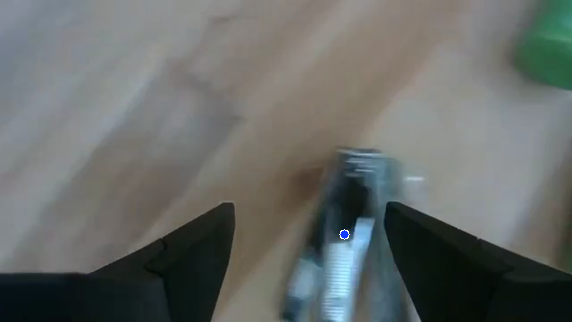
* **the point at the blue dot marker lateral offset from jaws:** right by 1.3 cm
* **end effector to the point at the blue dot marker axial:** 0.5 cm
